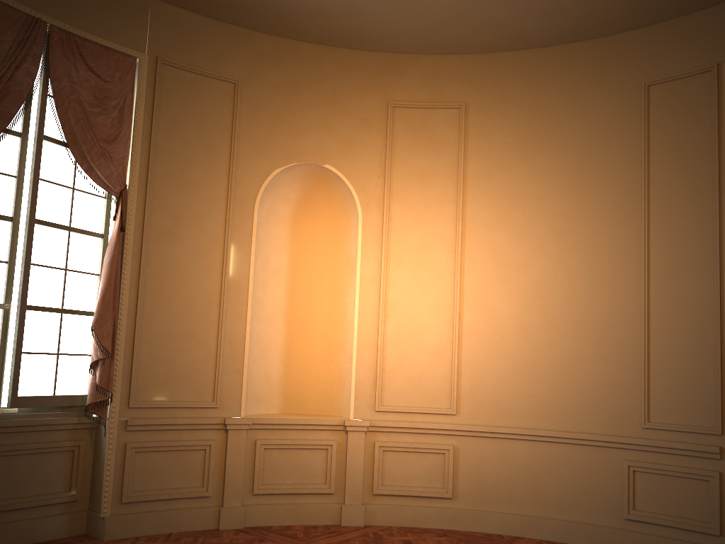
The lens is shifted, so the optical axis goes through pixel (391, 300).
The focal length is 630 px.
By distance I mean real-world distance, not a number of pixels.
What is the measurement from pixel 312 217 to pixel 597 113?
2725 mm

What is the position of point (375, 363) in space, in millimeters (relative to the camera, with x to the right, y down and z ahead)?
(-141, 554, 5553)

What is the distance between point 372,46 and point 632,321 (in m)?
3.34

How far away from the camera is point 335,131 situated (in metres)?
5.70

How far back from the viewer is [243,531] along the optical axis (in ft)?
16.5

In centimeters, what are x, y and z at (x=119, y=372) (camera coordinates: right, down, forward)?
(-207, 55, 478)

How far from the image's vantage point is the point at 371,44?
5703mm

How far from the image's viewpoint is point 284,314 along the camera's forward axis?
5.87 meters

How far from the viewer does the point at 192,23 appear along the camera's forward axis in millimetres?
5280

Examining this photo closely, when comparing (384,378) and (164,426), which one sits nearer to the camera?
(164,426)

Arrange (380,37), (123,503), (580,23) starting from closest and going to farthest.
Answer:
(123,503) < (580,23) < (380,37)

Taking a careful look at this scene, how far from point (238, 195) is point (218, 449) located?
2.14 metres

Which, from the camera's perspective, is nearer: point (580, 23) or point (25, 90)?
point (25, 90)

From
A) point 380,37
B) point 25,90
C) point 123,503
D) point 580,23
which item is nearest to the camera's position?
point 25,90

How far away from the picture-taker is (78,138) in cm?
463

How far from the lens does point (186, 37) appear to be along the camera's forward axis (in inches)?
207

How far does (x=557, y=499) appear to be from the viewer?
5169 mm

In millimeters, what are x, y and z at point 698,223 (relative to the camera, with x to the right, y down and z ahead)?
(2352, -594, 4810)

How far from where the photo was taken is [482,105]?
5726 millimetres

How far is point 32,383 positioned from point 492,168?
160 inches

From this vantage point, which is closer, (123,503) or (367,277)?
(123,503)

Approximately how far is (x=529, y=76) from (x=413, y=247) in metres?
1.85

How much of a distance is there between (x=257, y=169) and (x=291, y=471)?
8.58 ft
